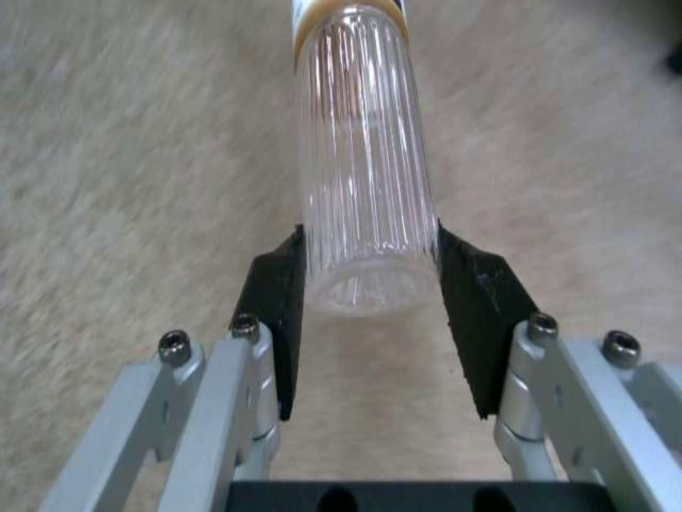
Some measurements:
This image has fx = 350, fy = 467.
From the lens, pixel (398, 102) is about 12.6 cm away.
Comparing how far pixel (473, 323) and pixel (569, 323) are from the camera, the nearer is pixel (473, 323).
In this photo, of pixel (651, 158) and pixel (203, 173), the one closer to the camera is pixel (203, 173).
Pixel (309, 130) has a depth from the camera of 12.8 cm.
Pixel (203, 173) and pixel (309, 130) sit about 10.2 cm from each other.
